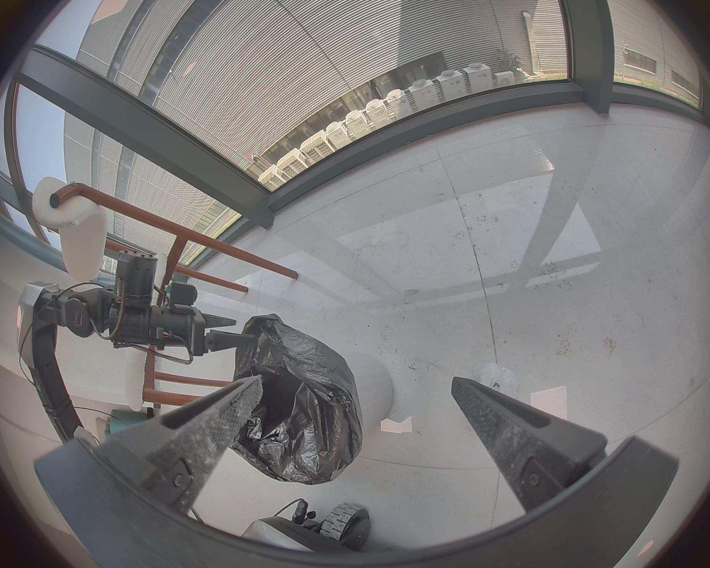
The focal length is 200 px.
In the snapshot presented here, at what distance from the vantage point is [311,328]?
1.934 ft

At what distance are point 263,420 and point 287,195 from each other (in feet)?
2.937

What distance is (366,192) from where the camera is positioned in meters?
0.661

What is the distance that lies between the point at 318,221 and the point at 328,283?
0.275 metres

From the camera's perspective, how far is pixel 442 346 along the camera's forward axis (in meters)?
0.397

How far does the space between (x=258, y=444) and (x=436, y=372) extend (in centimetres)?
35.9

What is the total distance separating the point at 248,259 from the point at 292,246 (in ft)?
0.796

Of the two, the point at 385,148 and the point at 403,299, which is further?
the point at 385,148

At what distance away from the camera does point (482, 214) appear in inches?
17.02

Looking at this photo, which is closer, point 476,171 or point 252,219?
point 476,171

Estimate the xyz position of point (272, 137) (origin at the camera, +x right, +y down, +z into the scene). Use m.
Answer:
(-0.340, -0.595, 0.669)

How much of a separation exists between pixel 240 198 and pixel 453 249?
86.5 cm

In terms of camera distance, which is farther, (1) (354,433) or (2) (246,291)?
(2) (246,291)

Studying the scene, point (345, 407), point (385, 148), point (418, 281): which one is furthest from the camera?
point (385, 148)

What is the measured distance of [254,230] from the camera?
1.061 meters

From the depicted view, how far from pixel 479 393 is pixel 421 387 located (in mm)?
378

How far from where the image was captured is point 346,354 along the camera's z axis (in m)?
0.504

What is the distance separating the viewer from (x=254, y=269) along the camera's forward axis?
0.907 metres

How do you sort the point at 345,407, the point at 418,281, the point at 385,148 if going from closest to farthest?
the point at 345,407, the point at 418,281, the point at 385,148

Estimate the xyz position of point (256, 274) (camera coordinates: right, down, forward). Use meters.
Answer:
(-0.453, -0.045, 0.870)

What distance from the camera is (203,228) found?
1.106 meters

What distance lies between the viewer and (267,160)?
0.770 metres

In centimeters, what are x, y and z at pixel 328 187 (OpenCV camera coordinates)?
(-11.2, -40.7, 79.7)
